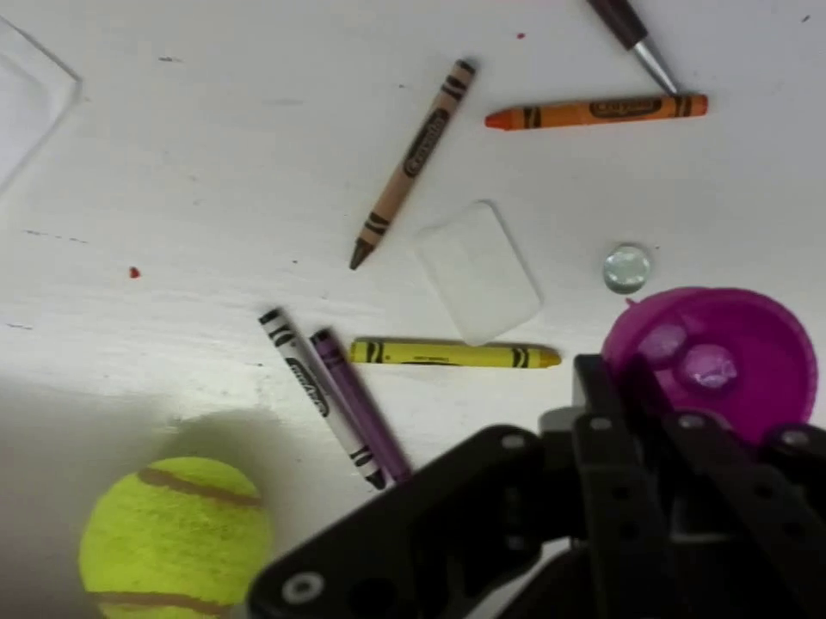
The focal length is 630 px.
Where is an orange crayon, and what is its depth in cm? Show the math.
Pixel: (654, 108)
Edge pixels: (485, 120), (707, 104)
Span in the image = sqrt((707 - 485)^2 + (120 - 104)^2) = 223 px
Real span ≈ 9.0 cm
Distance = focal length * real span / span in the image = 630 * 9.0 / 223 = 25.4 cm
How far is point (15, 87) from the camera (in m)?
0.234
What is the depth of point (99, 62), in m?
0.236
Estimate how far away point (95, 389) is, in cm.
26.0
